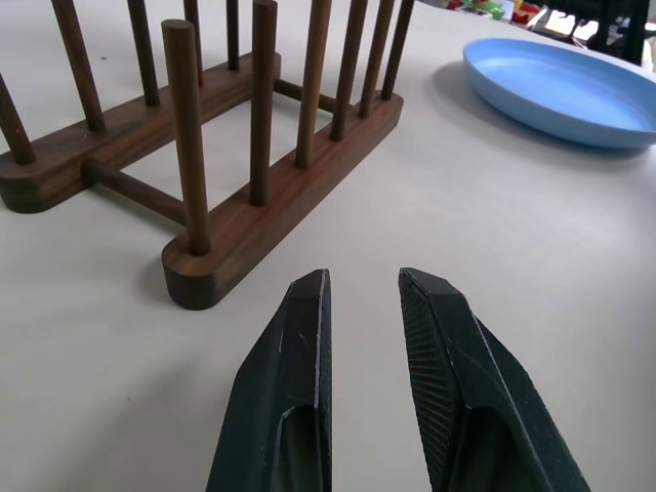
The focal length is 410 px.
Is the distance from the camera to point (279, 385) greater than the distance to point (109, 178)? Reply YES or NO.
NO
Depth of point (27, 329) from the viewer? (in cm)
13.9cm
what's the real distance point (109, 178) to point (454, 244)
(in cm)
17.4cm
